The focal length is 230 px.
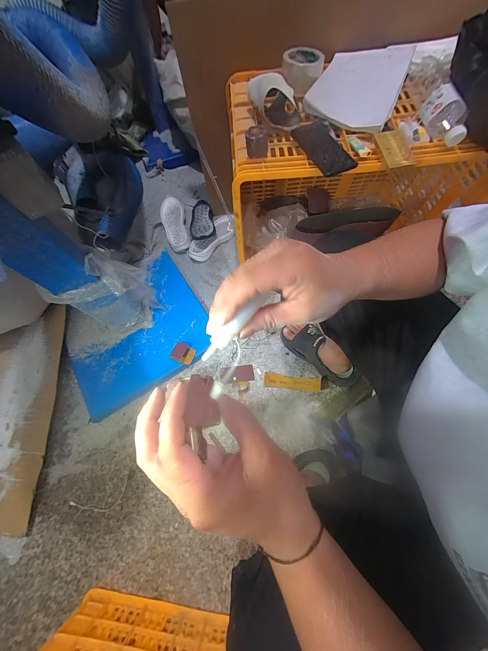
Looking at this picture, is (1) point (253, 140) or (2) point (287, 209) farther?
(2) point (287, 209)

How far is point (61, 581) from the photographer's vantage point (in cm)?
62.8

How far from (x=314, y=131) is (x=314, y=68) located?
16.4 cm

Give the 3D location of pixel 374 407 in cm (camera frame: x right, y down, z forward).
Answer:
(27.3, 17.2, 47.1)

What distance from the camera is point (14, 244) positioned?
16.66 inches

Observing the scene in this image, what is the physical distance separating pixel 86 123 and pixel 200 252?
497 millimetres

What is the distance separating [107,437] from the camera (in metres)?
0.75

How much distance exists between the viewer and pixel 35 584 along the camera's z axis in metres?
0.63

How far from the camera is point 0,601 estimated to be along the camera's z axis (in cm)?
62.1

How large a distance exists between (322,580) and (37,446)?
940 mm

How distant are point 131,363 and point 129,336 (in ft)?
0.34

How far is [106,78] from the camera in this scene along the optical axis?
1231mm

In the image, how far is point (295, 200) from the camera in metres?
1.02

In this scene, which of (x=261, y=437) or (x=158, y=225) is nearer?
(x=261, y=437)

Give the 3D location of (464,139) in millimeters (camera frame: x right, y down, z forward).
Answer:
(456, -385, 466)

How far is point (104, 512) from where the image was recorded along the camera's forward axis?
68.3 cm

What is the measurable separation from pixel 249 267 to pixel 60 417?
3.111 feet

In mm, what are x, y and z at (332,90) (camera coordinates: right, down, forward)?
(229, -608, 584)

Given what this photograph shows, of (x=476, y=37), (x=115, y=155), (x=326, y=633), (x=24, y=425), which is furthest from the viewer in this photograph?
(x=115, y=155)

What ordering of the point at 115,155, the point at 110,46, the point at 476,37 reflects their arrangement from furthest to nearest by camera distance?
the point at 115,155 > the point at 110,46 > the point at 476,37

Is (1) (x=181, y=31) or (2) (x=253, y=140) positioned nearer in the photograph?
(2) (x=253, y=140)

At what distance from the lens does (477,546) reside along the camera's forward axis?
0.17m

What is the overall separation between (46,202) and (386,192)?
3.806 ft
